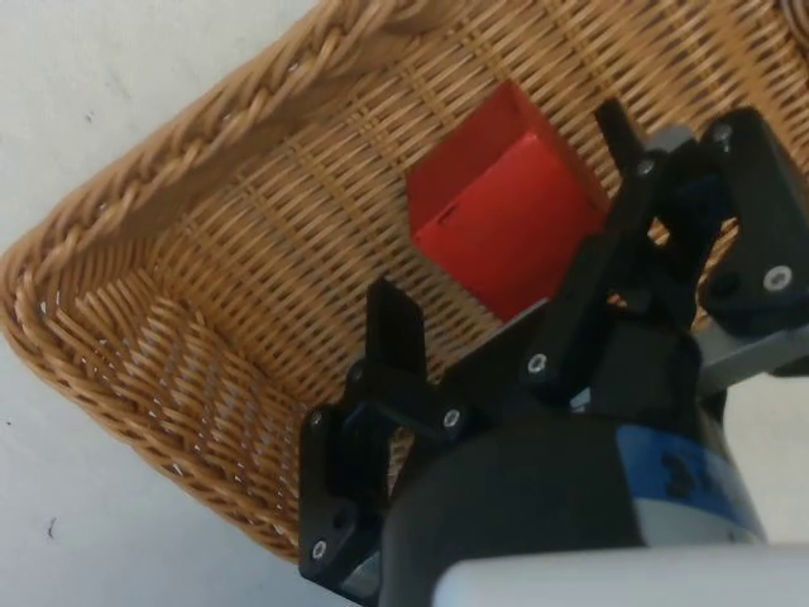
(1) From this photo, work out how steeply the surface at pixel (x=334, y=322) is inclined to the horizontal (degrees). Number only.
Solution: 1
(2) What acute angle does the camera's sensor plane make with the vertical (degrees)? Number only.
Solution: 57
